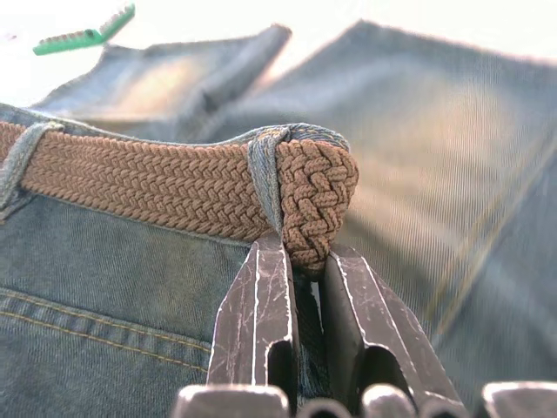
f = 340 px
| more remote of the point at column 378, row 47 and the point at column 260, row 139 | point at column 378, row 47 |
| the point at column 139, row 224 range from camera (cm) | 13.2 |
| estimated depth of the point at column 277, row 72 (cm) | 29.0 |
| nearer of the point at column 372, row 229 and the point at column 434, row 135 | point at column 372, row 229 |
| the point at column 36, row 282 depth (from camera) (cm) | 13.1 |
